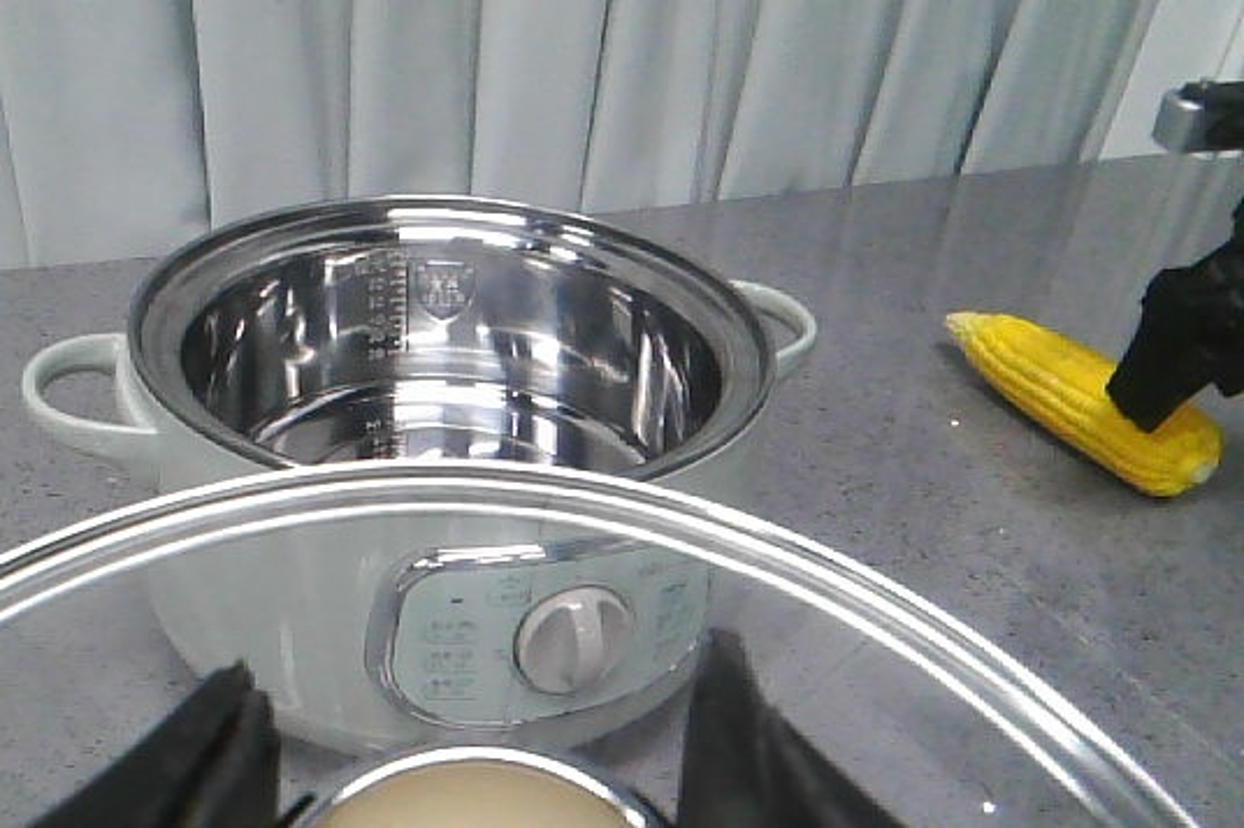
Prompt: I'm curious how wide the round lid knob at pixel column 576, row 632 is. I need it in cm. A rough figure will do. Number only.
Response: 4

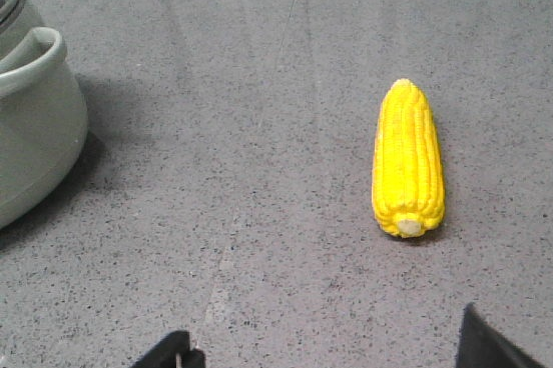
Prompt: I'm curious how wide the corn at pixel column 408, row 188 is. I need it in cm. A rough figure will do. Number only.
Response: 5

